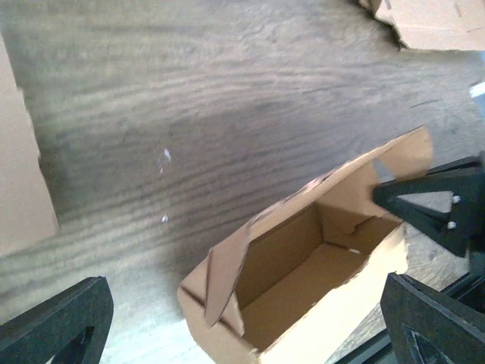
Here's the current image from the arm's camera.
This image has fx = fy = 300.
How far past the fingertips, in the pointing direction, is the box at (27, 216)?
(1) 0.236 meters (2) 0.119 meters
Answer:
2
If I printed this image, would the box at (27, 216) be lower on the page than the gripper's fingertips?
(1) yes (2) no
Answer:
2
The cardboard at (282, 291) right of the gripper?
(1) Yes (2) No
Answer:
1
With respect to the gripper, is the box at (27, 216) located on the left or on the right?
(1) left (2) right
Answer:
1
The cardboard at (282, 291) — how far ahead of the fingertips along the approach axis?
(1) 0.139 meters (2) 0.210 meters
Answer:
1
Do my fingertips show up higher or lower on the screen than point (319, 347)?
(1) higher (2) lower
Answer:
1
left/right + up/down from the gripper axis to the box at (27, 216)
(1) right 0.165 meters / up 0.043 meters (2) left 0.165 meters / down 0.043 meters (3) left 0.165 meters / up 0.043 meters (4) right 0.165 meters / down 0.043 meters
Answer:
2
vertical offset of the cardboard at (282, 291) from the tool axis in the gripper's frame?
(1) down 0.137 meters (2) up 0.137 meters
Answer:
1
